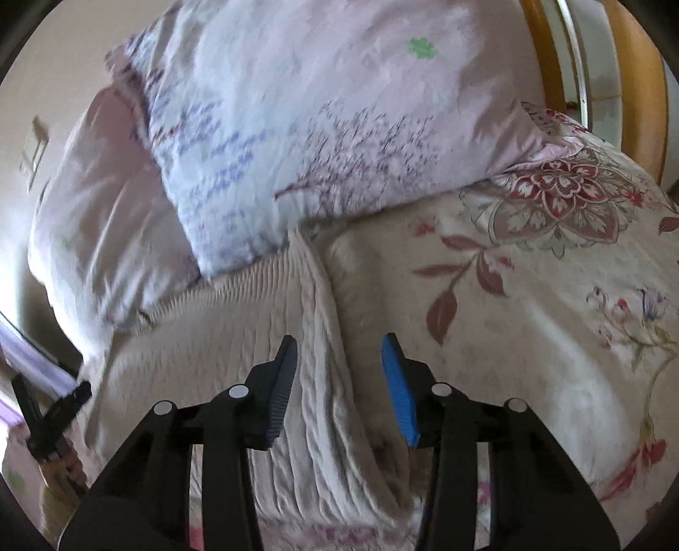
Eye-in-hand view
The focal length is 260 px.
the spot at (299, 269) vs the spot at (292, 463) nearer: spot at (292, 463)
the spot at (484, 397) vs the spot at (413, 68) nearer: spot at (484, 397)
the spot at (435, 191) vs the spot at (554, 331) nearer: spot at (554, 331)
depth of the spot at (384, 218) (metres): 0.237
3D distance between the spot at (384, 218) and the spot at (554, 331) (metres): 0.174
